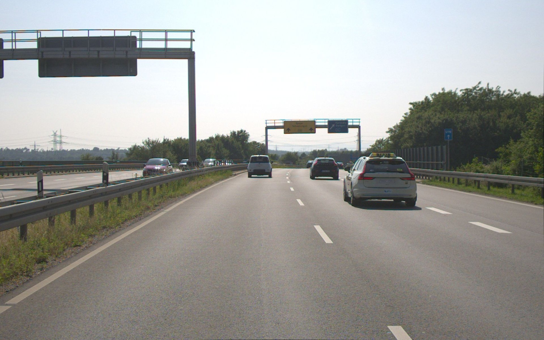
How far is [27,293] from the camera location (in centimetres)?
1070

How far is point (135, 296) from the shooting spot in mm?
10376

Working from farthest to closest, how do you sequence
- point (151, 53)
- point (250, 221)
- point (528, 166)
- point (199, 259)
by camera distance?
1. point (151, 53)
2. point (528, 166)
3. point (250, 221)
4. point (199, 259)

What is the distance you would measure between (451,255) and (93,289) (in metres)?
6.40

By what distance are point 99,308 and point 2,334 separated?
1.58 meters

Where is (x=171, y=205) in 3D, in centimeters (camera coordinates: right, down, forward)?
(-285, 112, 2808)

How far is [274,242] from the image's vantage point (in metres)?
16.8

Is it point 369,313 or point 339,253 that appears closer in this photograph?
point 369,313

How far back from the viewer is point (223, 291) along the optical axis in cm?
1089

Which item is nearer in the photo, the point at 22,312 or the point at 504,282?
the point at 22,312

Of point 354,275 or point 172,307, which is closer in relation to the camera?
point 172,307

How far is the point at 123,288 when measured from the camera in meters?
11.0

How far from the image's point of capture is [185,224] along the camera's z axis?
20.8 m

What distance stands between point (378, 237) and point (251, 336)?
10182mm

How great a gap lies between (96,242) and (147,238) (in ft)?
3.91

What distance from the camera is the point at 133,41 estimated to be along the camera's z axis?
5165cm

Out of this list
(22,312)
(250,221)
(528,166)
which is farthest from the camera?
(528,166)

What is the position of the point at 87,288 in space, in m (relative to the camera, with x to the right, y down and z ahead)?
(-2.07, 1.38, 11.02)

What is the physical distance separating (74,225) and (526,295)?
9.65 m

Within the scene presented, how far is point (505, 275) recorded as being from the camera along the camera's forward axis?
12.5m

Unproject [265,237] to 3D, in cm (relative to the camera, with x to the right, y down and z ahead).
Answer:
(-8, 129, 1783)

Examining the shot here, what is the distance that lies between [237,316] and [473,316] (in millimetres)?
2283

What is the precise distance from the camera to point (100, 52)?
50.9m
